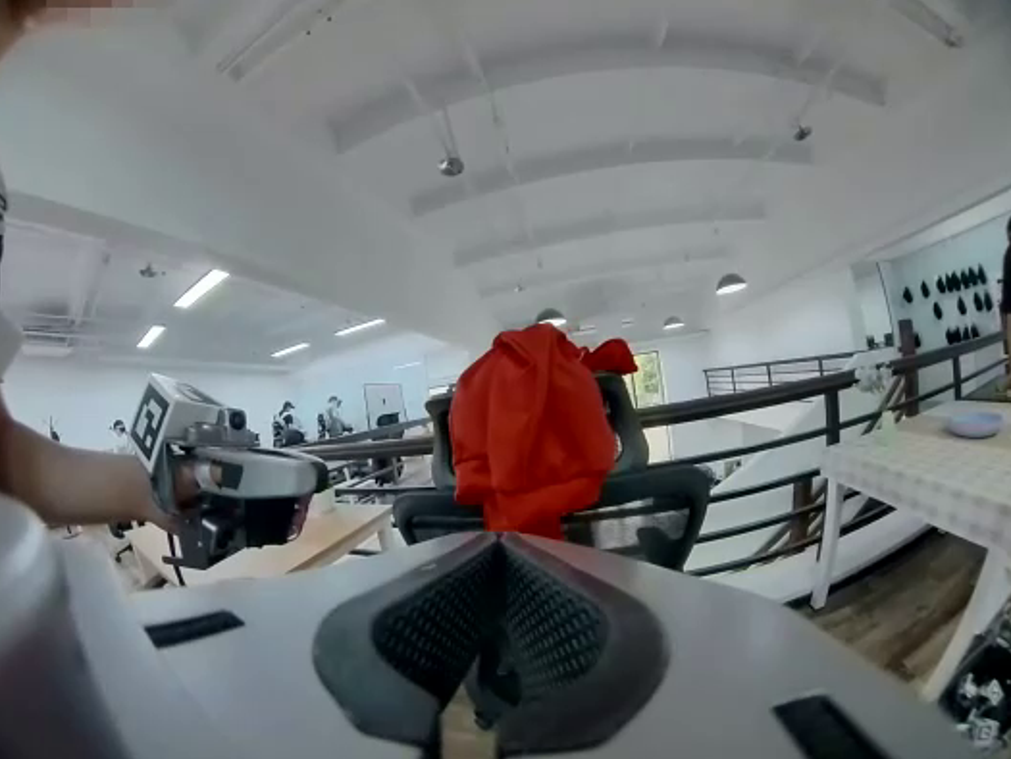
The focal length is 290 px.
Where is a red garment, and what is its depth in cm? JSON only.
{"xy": [534, 445], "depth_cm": 25.8}
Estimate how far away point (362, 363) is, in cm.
602.6
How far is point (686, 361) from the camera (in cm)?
633.1
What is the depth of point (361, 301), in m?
2.66
